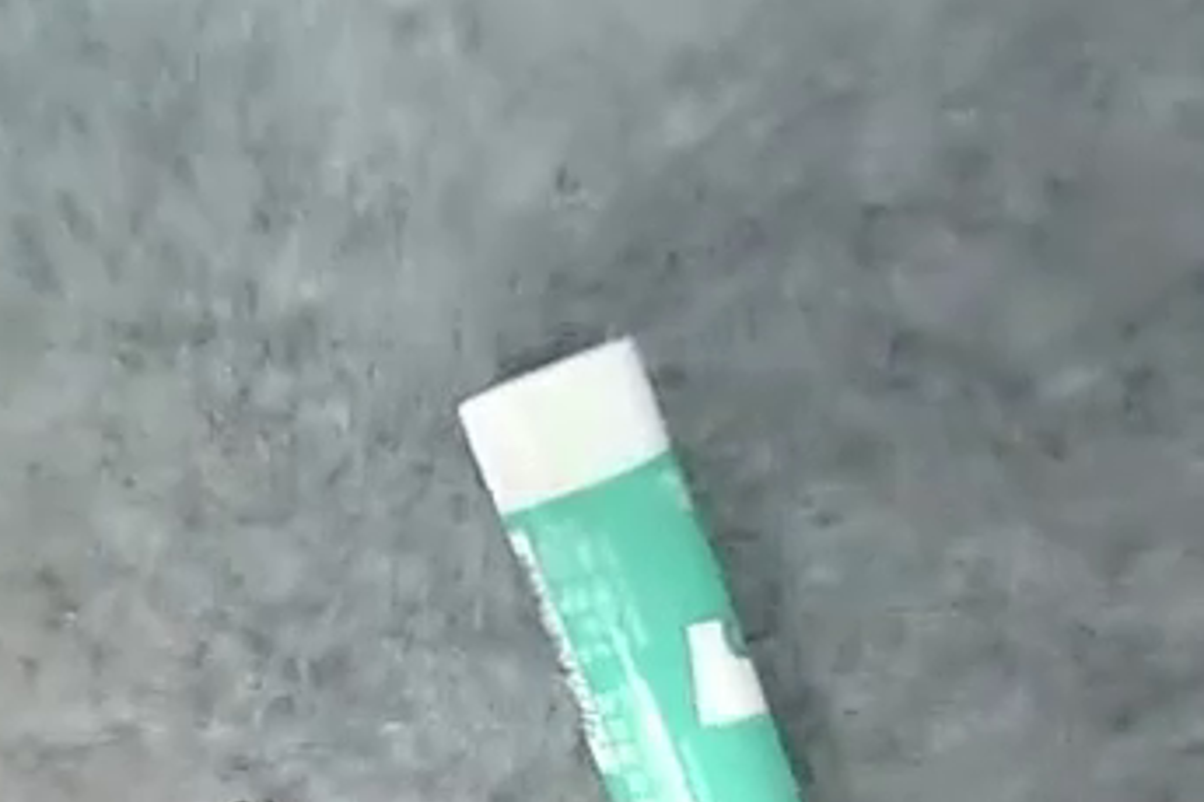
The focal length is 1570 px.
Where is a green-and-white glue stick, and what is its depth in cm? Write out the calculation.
Pixel: (572, 443)
Edge pixels: (591, 755), (762, 691)
Size in pixels = √((762 - 591)² + (755 - 691)²) = 183 px
Physical size ≈ 1.9 cm
Depth = focal length × physical size / size in pixels = 1570 × 1.9 / 183 = 16.3 cm
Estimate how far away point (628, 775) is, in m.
0.169
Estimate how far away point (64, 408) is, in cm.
18.2
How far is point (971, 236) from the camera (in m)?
0.181
